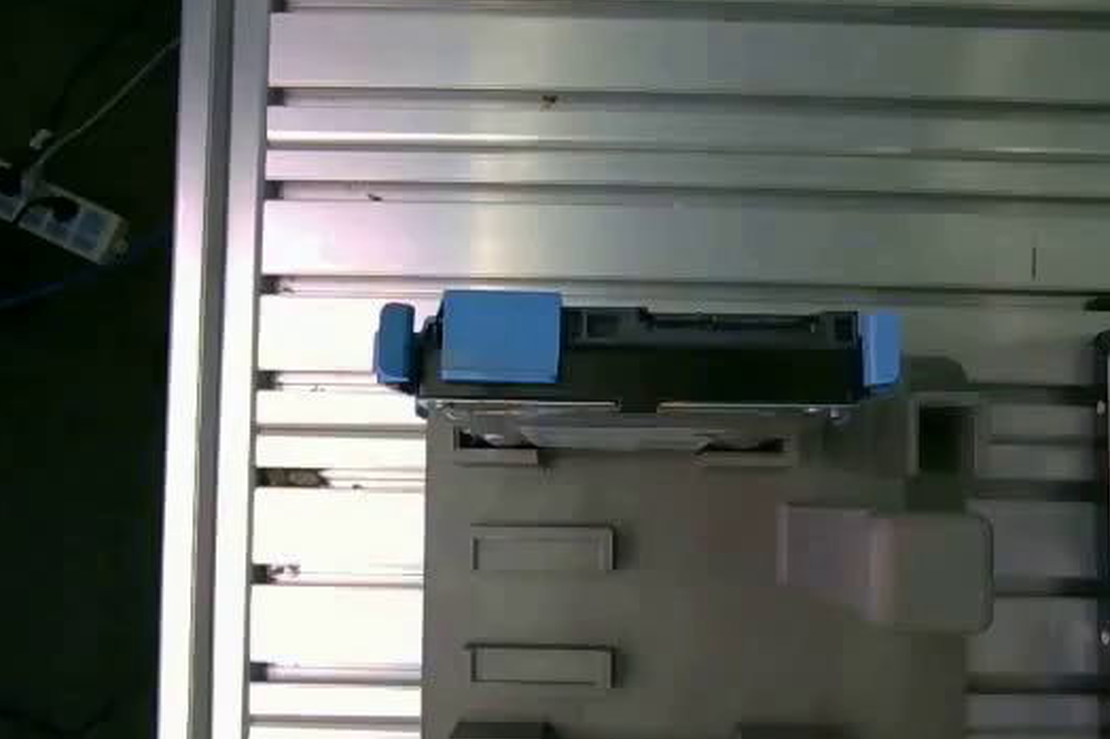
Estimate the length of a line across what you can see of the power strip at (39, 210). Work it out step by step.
Real span ≈ 7.4 cm
Edge pixels: (30, 232), (52, 184)
Span in pixels = √((52 - 30)² + (232 - 184)²) = 53 px
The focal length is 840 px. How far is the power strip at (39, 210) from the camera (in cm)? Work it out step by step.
Depth = focal length · real span / span in pixels = 840 · 7.4 / 53 = 117.3 cm
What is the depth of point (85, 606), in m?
1.173
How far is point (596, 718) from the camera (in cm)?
33.2
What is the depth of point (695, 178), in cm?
34.9
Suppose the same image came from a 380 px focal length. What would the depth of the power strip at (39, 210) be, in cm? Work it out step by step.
Depth = focal length · real span / span in pixels = 380 · 7.4 / 53 = 53.1 cm
